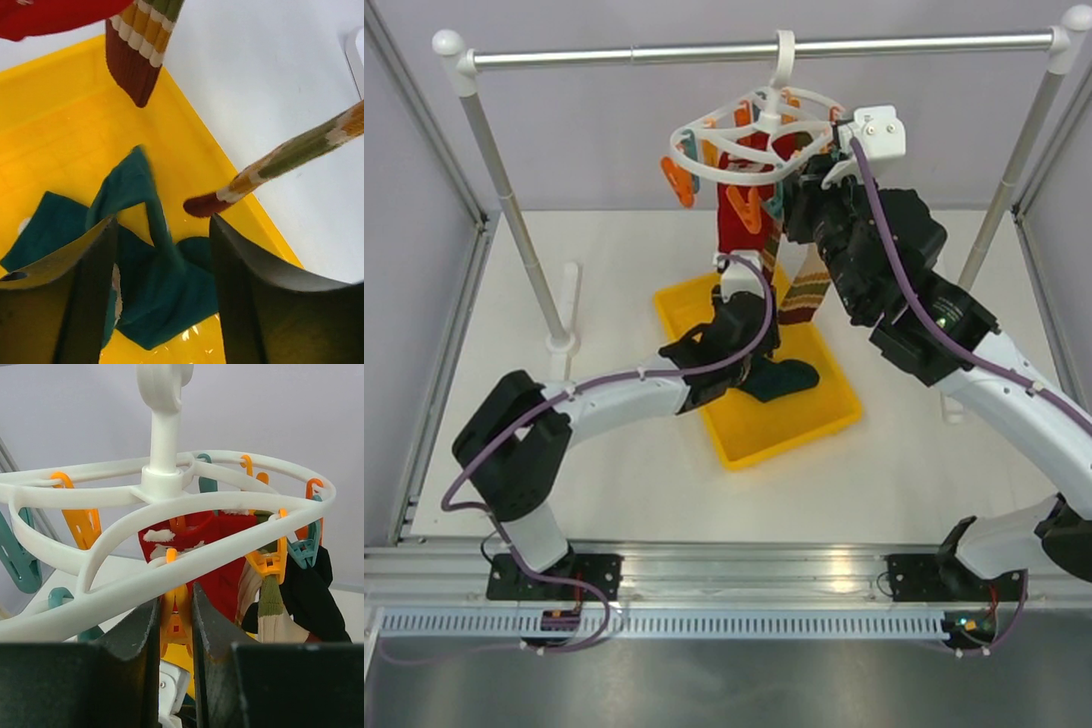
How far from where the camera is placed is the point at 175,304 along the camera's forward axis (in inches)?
10.18

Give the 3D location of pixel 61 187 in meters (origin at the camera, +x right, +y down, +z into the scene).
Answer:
(-0.116, 0.006, 0.278)

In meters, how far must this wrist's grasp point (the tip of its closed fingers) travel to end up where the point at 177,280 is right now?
0.132

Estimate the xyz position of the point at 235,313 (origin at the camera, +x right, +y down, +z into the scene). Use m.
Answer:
(0.017, 0.042, 0.095)

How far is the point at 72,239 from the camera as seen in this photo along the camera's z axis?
25.5 centimetres

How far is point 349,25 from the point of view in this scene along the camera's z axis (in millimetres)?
455

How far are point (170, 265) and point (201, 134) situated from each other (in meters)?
0.122

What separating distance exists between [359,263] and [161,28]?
32.3 centimetres

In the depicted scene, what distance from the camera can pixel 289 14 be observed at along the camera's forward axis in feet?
1.411

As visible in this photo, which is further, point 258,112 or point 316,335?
point 258,112

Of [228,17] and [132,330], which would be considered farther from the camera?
[228,17]

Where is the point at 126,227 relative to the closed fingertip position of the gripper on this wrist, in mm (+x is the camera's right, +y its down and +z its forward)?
(-43, 24, 131)

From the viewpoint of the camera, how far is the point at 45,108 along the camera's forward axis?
0.290 m

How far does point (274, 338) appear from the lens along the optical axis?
63 millimetres

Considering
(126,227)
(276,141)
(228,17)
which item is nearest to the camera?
(126,227)

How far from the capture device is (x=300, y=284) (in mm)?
68

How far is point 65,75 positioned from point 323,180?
1.006 ft

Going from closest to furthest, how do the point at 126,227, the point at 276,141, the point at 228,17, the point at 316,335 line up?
the point at 316,335 → the point at 126,227 → the point at 276,141 → the point at 228,17

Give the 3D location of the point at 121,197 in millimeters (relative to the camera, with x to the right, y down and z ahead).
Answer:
(-56, 14, 270)

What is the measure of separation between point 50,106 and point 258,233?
9.29 inches

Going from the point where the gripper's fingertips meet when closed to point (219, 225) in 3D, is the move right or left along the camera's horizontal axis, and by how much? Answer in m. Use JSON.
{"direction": "right", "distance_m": 0.026}

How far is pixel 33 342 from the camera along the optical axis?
0.059 meters

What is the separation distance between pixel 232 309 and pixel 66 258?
0.183 ft

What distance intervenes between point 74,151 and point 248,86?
226mm

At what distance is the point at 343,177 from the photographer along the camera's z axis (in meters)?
0.369

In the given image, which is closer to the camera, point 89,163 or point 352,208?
point 89,163

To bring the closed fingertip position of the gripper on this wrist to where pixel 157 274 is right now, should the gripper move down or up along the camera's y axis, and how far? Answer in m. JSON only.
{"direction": "down", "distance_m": 0.063}
